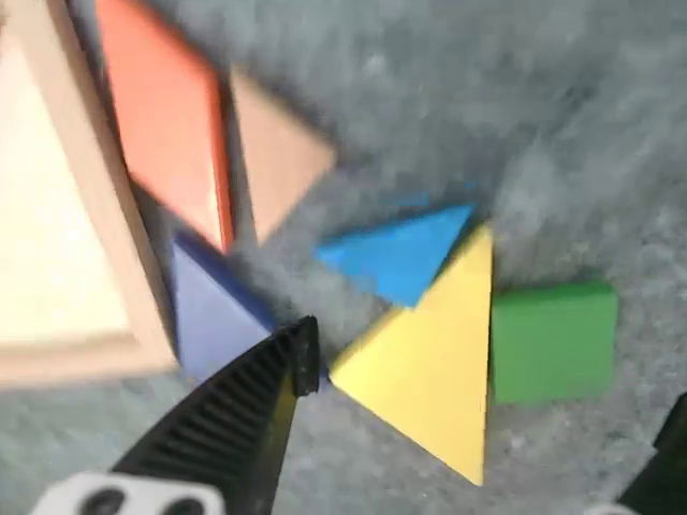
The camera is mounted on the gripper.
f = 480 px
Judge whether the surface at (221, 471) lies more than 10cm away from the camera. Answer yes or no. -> No.
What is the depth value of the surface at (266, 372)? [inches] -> Depth: 4.1in.
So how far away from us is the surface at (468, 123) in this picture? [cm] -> 13.2cm.
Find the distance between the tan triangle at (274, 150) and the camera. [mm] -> Looks like 129mm.
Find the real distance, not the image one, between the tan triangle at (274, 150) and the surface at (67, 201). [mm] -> The distance is about 66mm.
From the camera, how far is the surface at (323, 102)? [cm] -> Somewhere near 13.2cm.
